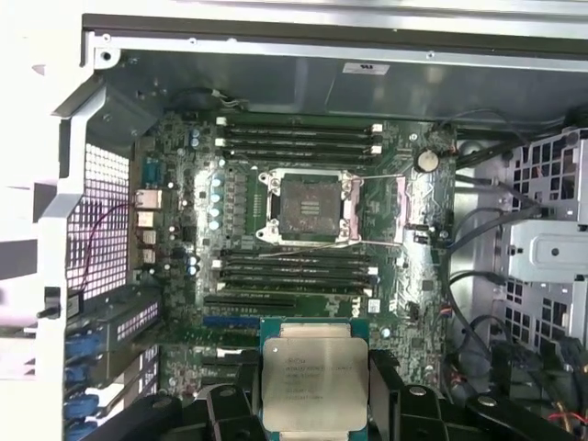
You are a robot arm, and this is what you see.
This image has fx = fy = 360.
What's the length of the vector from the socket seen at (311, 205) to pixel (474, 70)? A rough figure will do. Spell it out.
Eighteen centimetres.
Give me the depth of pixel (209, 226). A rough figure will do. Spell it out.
Thirty-six centimetres.
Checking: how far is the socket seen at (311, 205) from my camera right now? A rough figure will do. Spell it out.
Thirty-six centimetres.
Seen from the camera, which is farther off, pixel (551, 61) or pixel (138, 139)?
Pixel (138, 139).
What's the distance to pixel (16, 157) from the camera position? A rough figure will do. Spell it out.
Thirty-seven centimetres.
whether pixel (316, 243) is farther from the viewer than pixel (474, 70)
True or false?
True.
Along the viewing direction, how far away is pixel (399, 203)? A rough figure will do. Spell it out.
Thirty-six centimetres.
